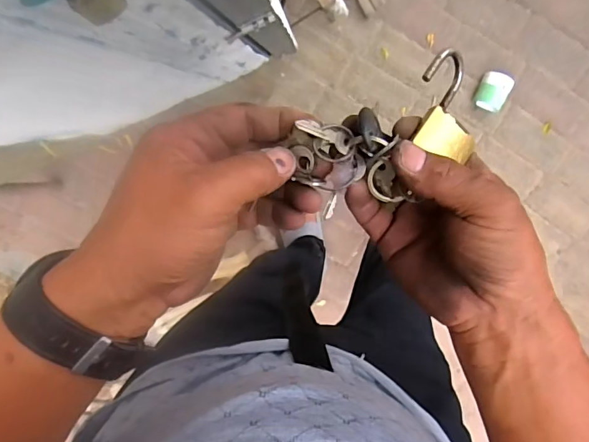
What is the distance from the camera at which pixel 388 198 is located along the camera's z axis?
0.276 meters

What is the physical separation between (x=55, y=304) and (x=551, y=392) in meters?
0.265

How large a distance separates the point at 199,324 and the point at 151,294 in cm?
36.3

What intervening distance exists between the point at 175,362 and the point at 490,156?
39.34 inches

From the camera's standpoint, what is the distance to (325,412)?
23.2cm

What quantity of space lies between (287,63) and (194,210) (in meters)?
1.032

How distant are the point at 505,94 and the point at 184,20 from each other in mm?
925

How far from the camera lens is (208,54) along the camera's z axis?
588 mm

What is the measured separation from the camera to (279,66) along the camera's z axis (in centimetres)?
116.9

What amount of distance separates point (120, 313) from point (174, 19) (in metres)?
0.293

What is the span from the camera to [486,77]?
110.9cm

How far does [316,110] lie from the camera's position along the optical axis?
3.977 ft

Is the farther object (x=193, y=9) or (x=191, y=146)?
(x=193, y=9)

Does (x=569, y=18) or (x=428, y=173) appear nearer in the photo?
(x=428, y=173)

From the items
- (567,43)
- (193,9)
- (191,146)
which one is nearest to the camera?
(191,146)

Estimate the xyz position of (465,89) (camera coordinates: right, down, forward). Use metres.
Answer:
(0.437, -0.335, 1.138)

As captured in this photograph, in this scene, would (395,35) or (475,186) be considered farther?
(395,35)

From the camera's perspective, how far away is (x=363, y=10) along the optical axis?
1105 millimetres

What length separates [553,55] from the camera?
1.099 m

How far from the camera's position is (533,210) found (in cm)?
117.6

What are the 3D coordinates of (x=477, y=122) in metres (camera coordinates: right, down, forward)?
(0.475, -0.257, 1.156)

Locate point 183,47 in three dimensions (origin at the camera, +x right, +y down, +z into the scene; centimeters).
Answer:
(-12.0, -18.9, 50.1)

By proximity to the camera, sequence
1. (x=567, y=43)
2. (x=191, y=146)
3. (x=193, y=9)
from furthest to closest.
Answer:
(x=567, y=43)
(x=193, y=9)
(x=191, y=146)
